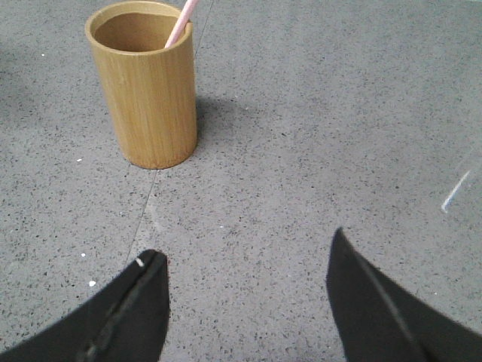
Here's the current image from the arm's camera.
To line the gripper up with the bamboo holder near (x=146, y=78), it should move 3.0 inches left and 1.5 inches up.
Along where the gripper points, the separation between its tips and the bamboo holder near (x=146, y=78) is 7.6 inches.
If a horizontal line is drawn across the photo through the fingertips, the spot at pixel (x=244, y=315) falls below it.
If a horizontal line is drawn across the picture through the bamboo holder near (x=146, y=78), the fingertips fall below it.
